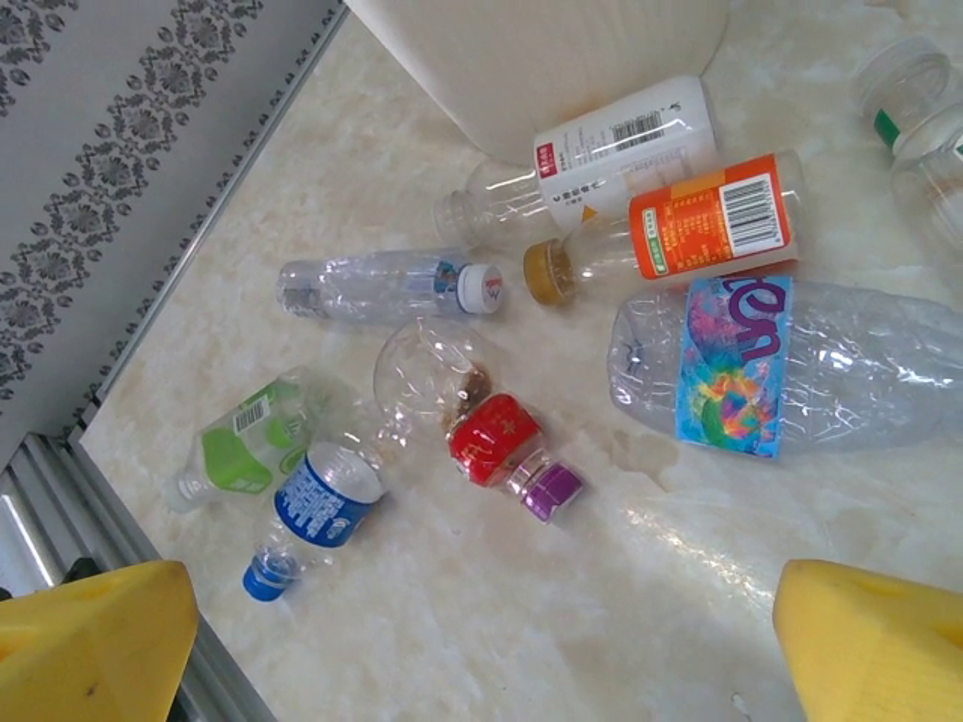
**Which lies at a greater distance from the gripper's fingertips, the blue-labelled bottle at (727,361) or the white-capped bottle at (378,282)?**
the white-capped bottle

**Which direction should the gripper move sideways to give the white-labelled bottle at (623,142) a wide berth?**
left

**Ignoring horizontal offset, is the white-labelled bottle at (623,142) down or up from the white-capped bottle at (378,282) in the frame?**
up

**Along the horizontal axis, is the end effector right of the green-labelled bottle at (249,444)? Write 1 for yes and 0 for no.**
1

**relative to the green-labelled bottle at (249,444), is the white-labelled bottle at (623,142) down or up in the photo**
up

